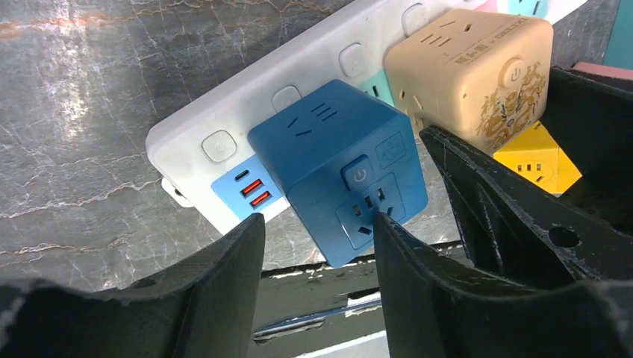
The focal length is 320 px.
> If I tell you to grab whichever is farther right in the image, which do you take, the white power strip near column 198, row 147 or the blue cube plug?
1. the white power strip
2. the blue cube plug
2. the blue cube plug
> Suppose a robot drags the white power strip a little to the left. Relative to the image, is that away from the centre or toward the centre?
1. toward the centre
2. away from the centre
2. away from the centre
